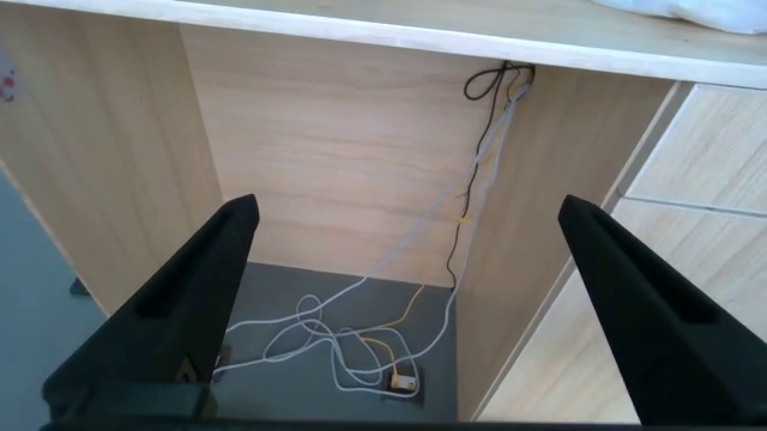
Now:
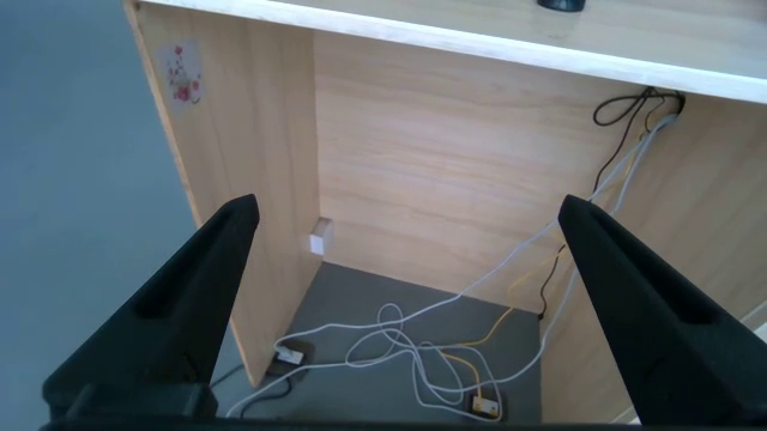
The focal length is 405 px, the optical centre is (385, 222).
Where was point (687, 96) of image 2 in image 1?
[537, 67]
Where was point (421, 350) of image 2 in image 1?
[339, 336]
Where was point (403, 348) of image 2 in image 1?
[321, 337]
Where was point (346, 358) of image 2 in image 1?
[264, 354]
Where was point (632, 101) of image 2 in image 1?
[494, 74]
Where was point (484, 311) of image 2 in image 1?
[398, 291]
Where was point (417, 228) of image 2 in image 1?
[324, 217]
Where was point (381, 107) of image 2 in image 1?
[264, 98]
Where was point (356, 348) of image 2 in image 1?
[274, 343]
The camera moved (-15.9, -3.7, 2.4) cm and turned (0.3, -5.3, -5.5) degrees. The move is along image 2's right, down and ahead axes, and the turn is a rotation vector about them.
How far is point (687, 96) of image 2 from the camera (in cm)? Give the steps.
In image 1: (537, 67)
Lens distortion: small
Corrected for the turn = (537, 67) rotated by (-0.3, 5.3, 5.5) degrees = (596, 81)
Shift in x = 596 − 687 = -91 px
Pixels from centre = 596 − 385 = 211 px
Depth = (focal length × move right − pixels from centre × move ahead) / shift = (405 × (-15.9) − 211 × 2.4) / (-91) = (-6439.5 − 506.4) / (-91) = -6945.9 / (-91) = 76.3 cm
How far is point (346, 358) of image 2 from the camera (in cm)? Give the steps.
In image 1: (264, 354)
Lens distortion: small
Corrected for the turn = (264, 354) rotated by (-0.3, 5.3, 5.5) degrees = (292, 343)
Shift in x = 292 − 346 = -54 px
Pixels from centre = 292 − 385 = -93 px
Depth = (focal length × move right − pixels from centre × move ahead) / shift = (405 × (-15.9) − (-93) × 2.4) / (-54) = (-6439.5 − (-223.2)) / (-54) = -6216.3 / (-54) = 115.1 cm
